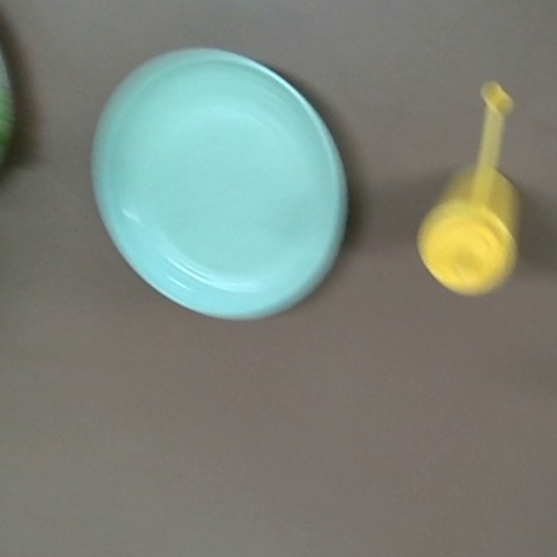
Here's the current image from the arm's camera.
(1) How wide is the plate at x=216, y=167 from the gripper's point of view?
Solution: around 21 centimeters
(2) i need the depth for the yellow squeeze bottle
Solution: around 35 centimeters
